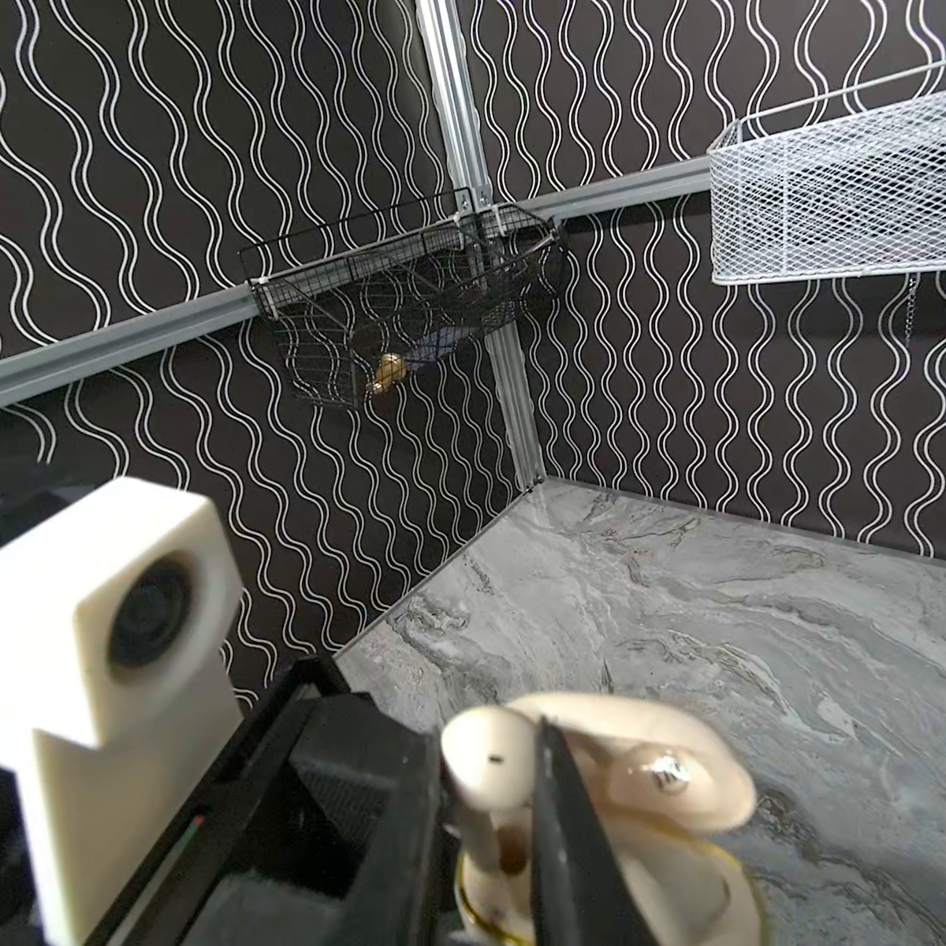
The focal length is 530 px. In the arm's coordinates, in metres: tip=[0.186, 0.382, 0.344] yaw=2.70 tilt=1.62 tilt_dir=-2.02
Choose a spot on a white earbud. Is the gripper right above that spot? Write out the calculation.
White earbud: at (486, 757)
Spot straight below the gripper: (480, 761)
Gap right in the picture ≈ 0.003 m
Gap up in the picture ≈ -0.007 m
Picture right, in the arm's axes = (cos(yaw), sin(yaw)) = (cos(2.70), sin(2.70)) = (-0.904, 0.427)
Picture up, in the arm's axes = (-sin(yaw), cos(yaw)) = (-0.427, -0.904)
Move = gap right × picture right + gap up × picture up = 0.003 × (-0.904, 0.427) + (-0.007) × (-0.427, -0.904) = (0.000, 0.008) m
Target = tip + move = (0.186, 0.382) + (0.000, 0.008) = (0.186, 0.390) m
Distance to move = √(0.000² + 0.008²) = 0.008 m
Lined up (within 0.02 m)? 0.008 < 0.02, so yes
